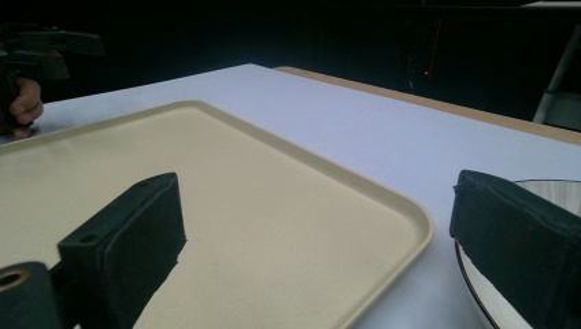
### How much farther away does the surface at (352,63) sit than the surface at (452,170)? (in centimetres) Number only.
134.7

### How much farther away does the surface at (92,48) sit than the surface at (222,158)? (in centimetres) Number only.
6.2

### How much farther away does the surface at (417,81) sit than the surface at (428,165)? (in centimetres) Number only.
158.3

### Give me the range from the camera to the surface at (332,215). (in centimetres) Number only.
22.3

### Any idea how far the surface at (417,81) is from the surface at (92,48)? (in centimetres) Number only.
187.0

